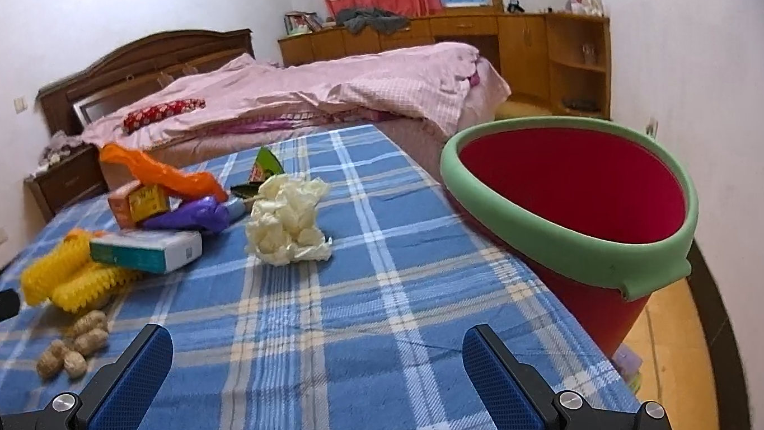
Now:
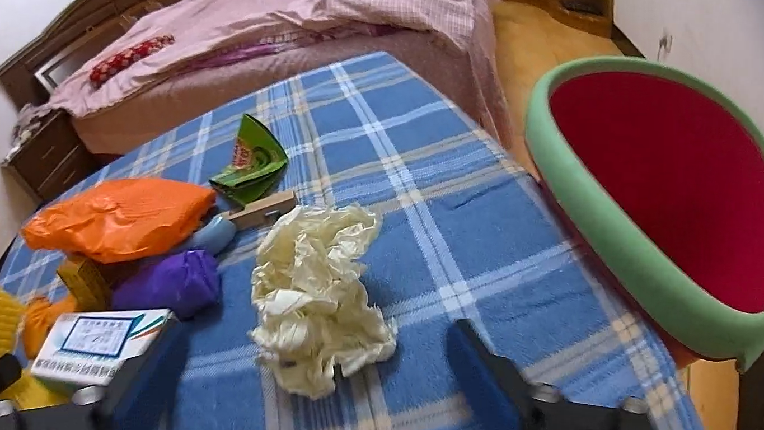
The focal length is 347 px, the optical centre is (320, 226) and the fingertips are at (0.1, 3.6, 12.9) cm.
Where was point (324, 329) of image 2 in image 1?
[288, 238]
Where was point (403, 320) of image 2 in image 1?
[338, 246]
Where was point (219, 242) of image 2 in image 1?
[232, 212]
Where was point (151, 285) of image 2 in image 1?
[182, 215]
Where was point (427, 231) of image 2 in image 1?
[364, 210]
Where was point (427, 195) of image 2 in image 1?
[370, 195]
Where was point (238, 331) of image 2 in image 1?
[234, 255]
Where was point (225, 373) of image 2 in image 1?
[222, 273]
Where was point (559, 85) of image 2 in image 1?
[479, 137]
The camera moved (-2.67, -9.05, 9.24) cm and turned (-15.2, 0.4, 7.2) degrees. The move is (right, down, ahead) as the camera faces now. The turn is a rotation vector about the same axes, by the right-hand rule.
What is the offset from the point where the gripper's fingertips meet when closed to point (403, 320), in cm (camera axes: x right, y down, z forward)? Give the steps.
Match in image 1: (338, 246)
Lens distortion: small
Without the rotation = (338, 246) rotated by (15.2, -0.4, -7.2) degrees = (332, 151)
Disparity in y = 151 - 320 = -169 px
Pixels from centre = 151 - 226 = -75 px
Depth = (focal length · move down - pixels from centre · move ahead) / disparity = (347 · (-9.05) - (-75) · 9.24) / (-169) = (-3140.35 - (-693)) / (-169) = -2447.35 / (-169) = 14.5 cm
Right of the camera ≈ 3.6 cm
Down from the camera ≈ 4.1 cm
From the fingertips = (right, down, depth) - fingertips = (3.6, 4.1, 14.5) - (0.1, 3.6, 12.9) = (3.5, 0.5, 1.6) cm
Would the fingertips close on that exact spot? maybe
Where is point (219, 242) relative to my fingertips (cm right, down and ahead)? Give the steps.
Match in image 1: (232, 212)
Lens distortion: small
Without the rotation = (232, 212) rotated by (15.2, -0.4, -7.2) degrees = (218, 129)
Disparity in y = 129 - 242 = -113 px
Pixels from centre = 129 - 226 = -97 px
Depth = (focal length · move down - pixels from centre · move ahead) / disparity = (347 · (-9.05) - (-97) · 9.24) / (-113) = (-3140.35 - (-896.28)) / (-113) = -2244.07 / (-113) = 19.9 cm
Right of the camera ≈ -6.0 cm
Down from the camera ≈ 0.9 cm
From the fingertips = (right, down, depth) - fingertips = (-6.0, 0.9, 19.9) - (0.1, 3.6, 12.9) = (-6.1, -2.7, 7.0) cm
Would the fingertips close on that exact spot? no
